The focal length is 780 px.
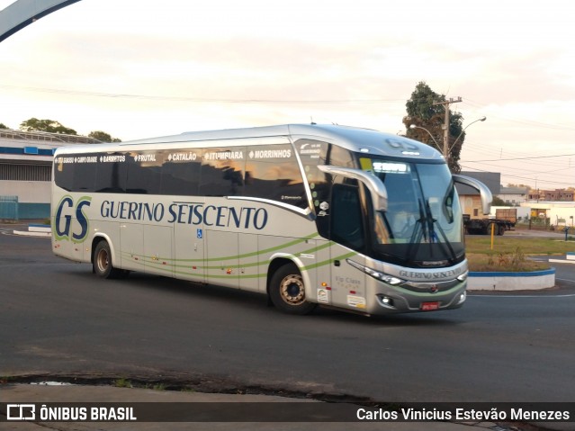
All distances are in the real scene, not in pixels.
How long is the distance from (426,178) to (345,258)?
212cm

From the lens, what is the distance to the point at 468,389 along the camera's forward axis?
8.71 m

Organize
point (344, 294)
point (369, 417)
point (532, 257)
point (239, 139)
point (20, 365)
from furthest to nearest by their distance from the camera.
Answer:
point (532, 257)
point (239, 139)
point (344, 294)
point (20, 365)
point (369, 417)

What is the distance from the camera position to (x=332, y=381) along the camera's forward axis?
29.5 ft

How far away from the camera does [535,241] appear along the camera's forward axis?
172 feet

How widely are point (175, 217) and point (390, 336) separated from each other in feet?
22.6

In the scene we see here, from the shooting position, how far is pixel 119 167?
19737mm

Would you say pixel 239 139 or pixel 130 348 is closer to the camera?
pixel 130 348

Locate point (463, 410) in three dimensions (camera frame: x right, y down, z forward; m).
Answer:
(1.77, 1.95, 7.76)

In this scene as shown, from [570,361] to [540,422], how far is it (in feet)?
11.7

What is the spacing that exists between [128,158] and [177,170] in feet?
7.43

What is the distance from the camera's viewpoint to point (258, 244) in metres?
15.4

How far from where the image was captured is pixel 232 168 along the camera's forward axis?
1624cm

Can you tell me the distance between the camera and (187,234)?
17.2 m

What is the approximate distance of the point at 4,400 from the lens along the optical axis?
7842 mm

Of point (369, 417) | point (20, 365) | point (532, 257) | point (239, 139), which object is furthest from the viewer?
point (532, 257)

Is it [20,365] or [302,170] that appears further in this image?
[302,170]

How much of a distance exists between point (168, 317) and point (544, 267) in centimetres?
1570

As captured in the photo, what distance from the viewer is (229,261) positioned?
16141 millimetres

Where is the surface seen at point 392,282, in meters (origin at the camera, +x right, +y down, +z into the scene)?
(1.79, 1.13, 13.19)

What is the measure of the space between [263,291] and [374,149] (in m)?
3.73

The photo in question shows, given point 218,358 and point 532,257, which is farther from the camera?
point 532,257

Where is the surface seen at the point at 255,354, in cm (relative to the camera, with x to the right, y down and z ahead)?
(-44, 191, 1062)
